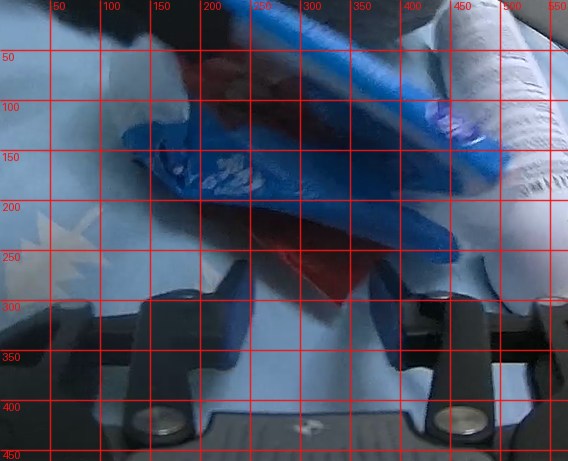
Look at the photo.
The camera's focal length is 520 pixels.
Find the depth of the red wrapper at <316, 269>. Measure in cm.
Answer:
I'd say 17.9 cm.
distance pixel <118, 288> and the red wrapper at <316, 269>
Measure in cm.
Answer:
Just about 6.8 cm.
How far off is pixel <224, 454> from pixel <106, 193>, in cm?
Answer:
Approximately 14.7 cm.
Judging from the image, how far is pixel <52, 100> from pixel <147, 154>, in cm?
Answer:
My estimate is 6.7 cm.
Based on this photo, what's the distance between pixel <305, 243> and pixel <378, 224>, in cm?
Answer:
Straight line: 3.0 cm.
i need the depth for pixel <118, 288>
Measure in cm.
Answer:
About 16.3 cm from the camera.
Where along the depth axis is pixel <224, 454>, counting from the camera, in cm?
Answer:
Looks like 5.6 cm.
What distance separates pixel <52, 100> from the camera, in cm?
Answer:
Pixel <52, 100> sits about 20.2 cm away.
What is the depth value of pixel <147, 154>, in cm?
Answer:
Roughly 17.3 cm.
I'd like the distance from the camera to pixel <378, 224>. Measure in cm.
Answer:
19.2 cm or so.
